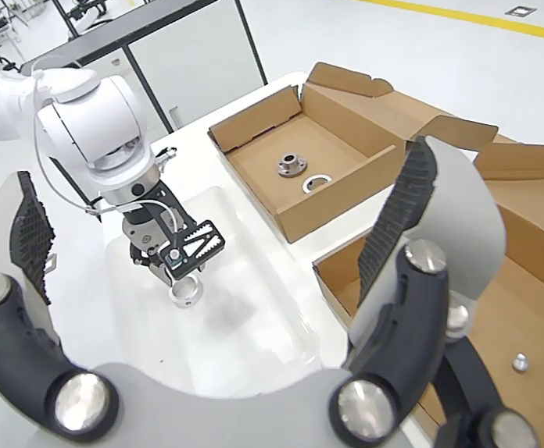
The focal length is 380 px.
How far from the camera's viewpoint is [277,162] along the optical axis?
724 mm

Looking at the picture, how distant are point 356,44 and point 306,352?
2.494 m

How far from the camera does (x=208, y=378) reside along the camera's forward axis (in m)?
0.484

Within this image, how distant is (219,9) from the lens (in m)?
1.005

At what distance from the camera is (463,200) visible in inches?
3.57

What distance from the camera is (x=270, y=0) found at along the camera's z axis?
3.680m

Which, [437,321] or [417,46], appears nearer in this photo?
[437,321]

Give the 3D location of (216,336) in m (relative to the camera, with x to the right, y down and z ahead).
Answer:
(-0.077, 0.146, 0.518)

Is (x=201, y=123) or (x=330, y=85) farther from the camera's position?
(x=201, y=123)

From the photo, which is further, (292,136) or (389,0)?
(389,0)

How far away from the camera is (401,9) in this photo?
2.627 m

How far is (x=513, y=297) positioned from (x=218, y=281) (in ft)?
1.212

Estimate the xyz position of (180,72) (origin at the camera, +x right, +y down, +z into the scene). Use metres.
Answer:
(-0.286, -0.450, 1.060)

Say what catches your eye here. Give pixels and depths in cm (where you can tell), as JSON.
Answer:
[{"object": "flanged hub", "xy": [288, 165], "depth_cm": 68.6}, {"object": "flat ring", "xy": [317, 181]}]

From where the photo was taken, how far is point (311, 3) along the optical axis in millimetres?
3285

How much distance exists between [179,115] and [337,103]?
0.628 metres

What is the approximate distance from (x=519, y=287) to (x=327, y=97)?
0.444 m

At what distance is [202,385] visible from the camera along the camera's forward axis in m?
0.479
